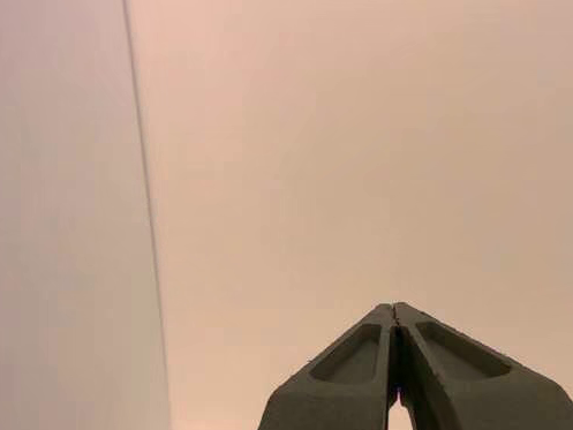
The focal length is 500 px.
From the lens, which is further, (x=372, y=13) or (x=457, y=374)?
(x=372, y=13)

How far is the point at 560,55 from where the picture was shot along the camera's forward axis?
1.530 ft

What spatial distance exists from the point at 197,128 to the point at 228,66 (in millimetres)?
72

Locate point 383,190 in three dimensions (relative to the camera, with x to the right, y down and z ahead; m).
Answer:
(0.104, -0.026, 0.525)

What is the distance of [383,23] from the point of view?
1.591 ft

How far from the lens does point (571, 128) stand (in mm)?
483

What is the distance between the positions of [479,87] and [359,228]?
0.19 metres

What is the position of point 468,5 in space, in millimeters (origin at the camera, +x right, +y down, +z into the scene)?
(175, -203, 468)

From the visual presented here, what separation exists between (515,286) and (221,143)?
363 millimetres

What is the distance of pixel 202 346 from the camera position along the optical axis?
61.2 centimetres

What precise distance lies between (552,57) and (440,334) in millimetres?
463

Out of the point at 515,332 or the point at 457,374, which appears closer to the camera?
the point at 457,374

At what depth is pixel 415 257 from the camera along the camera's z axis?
0.54 m

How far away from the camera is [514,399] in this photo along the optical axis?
0.08 meters

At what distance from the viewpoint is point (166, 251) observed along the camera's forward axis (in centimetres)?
58.4

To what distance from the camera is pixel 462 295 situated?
550 millimetres

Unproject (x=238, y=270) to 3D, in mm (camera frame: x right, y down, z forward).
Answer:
(-52, 63, 577)

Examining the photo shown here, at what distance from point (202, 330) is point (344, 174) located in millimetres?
252

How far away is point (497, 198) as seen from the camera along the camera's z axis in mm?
512

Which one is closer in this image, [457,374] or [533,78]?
[457,374]

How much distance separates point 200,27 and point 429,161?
26.6cm
